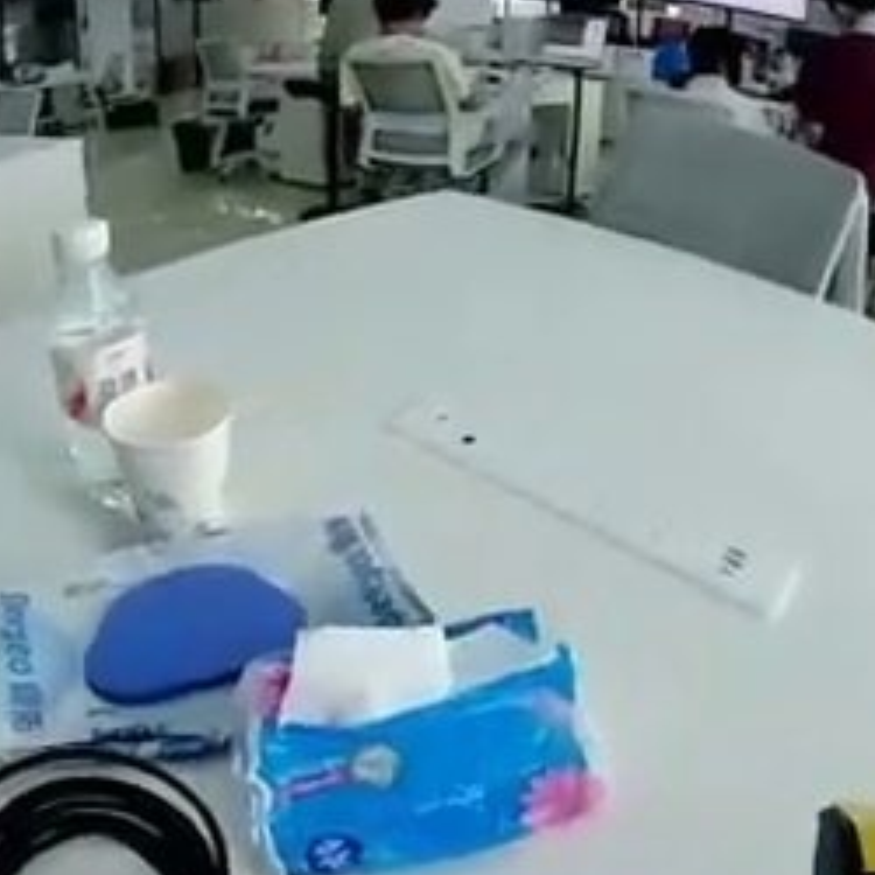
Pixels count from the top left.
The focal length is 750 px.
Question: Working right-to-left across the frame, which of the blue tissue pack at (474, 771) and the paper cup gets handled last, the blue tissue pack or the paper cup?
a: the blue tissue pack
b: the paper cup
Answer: b

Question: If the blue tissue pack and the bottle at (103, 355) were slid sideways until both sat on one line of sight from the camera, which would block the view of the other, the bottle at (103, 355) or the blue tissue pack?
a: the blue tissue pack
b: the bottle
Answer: a

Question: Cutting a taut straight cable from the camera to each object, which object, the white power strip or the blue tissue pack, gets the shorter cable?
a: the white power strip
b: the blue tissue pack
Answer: b

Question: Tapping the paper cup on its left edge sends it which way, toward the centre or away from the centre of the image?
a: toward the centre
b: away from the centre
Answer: a

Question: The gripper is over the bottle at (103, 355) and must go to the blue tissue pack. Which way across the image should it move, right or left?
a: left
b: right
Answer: b

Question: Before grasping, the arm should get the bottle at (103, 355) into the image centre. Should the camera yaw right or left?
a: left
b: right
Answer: a

